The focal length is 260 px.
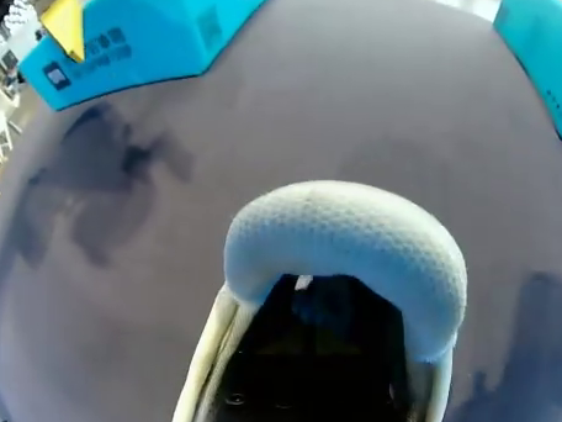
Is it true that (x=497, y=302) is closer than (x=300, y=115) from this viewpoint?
Yes

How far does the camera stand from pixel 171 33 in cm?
19.6

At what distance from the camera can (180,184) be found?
186 millimetres

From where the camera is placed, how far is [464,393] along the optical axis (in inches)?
3.86

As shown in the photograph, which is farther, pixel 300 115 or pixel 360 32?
pixel 360 32

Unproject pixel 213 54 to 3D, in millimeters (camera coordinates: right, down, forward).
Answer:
(-79, -174, 246)

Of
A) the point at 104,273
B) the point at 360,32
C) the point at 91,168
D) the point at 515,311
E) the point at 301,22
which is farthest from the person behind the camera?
the point at 301,22

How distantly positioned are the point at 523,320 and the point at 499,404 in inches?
2.42

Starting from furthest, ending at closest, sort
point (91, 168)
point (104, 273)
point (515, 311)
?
1. point (91, 168)
2. point (104, 273)
3. point (515, 311)

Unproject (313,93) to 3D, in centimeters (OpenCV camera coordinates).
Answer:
(2.6, -10.1, 20.5)

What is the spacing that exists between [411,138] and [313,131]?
2.92 inches

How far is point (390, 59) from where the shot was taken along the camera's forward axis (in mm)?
217

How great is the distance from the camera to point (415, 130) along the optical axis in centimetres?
17.6

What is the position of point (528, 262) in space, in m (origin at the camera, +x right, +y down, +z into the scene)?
(0.176, 0.033, 0.120)

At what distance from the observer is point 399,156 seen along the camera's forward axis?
168mm

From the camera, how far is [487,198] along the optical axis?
14.5 centimetres

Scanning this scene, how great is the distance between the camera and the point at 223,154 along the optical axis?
0.626ft

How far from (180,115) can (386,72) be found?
0.20 meters

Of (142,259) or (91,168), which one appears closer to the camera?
(142,259)

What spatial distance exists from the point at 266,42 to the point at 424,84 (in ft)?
0.58

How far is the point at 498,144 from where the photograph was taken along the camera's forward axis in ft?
0.53

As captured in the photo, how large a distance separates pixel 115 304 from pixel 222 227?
4.12 inches

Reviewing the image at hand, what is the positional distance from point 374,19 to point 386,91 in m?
0.17
